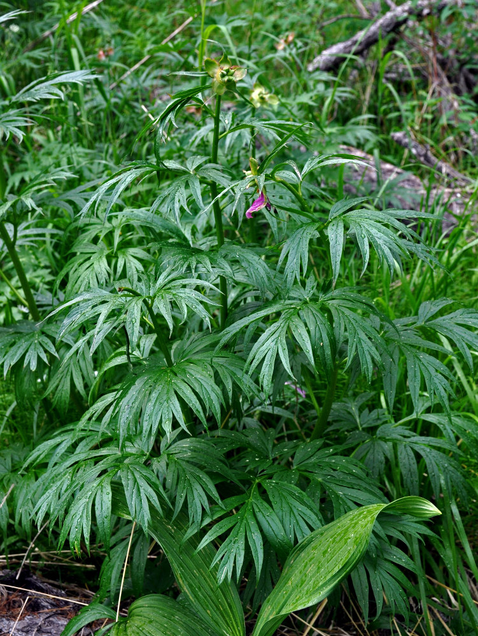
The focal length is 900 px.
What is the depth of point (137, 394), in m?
1.26
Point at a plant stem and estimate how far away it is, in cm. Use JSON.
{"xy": [218, 207], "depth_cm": 138.7}
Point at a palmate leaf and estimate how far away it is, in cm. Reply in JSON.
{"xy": [170, 395], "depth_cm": 123.9}
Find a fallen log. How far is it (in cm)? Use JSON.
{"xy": [428, 157], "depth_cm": 268.5}
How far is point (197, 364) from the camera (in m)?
1.31
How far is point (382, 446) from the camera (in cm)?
144.8
